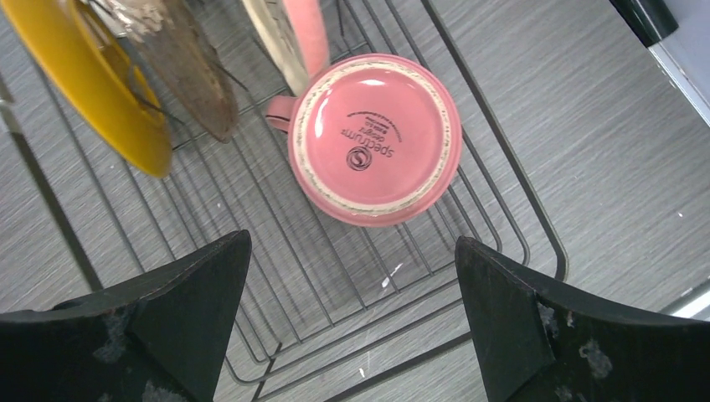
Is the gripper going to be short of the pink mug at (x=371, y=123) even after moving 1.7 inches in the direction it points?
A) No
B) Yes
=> B
